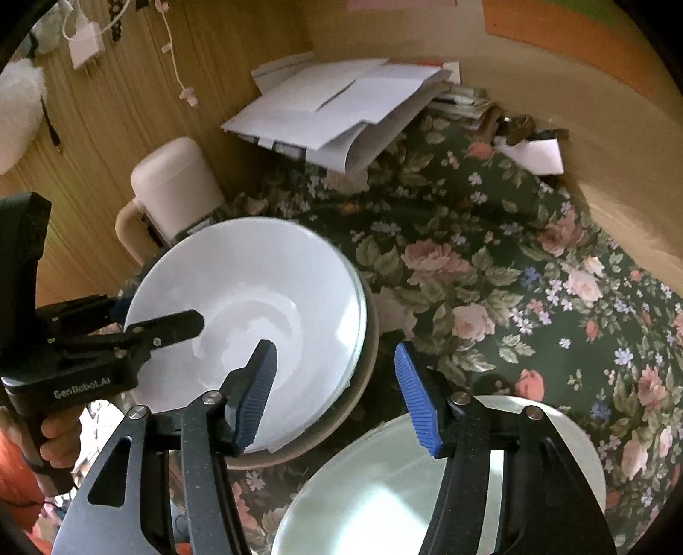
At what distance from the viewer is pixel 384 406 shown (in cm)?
15.3

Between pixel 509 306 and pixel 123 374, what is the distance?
0.257 metres

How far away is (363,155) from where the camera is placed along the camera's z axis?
166 millimetres

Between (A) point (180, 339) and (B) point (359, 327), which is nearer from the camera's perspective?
(B) point (359, 327)

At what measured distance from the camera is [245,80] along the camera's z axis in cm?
24.9

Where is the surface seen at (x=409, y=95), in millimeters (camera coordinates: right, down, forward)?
(52, -130, 145)

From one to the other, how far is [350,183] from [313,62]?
24.6cm

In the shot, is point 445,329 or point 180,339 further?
point 445,329

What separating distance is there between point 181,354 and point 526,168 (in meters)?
0.326

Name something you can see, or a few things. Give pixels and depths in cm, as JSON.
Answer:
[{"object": "pale dish", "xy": [384, 491], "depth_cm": 11.1}, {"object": "white bowl", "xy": [248, 325], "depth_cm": 17.9}, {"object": "floral cloth", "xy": [491, 273], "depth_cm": 20.0}]

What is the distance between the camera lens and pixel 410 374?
93 millimetres

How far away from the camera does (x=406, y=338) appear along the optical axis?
0.604 feet

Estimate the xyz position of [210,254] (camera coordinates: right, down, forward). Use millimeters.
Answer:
(-87, -20, 171)

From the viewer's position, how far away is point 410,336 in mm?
185

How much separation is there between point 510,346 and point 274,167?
0.299 metres

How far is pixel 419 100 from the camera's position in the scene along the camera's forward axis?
167 mm

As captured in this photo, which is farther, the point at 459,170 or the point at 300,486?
the point at 459,170

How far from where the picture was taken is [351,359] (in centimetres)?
11.4
